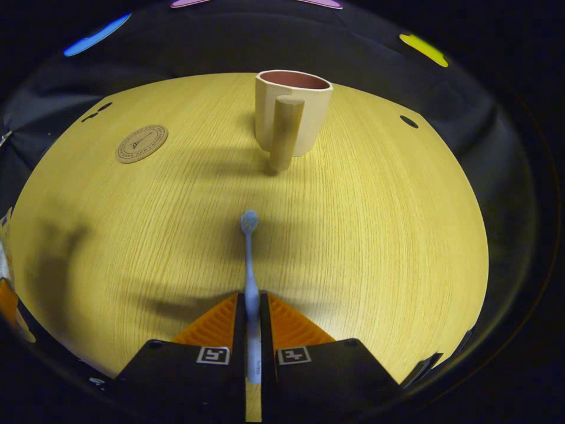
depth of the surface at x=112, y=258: 131 millimeters
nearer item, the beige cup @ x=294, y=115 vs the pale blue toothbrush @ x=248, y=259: the beige cup
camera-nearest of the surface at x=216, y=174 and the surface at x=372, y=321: the surface at x=372, y=321
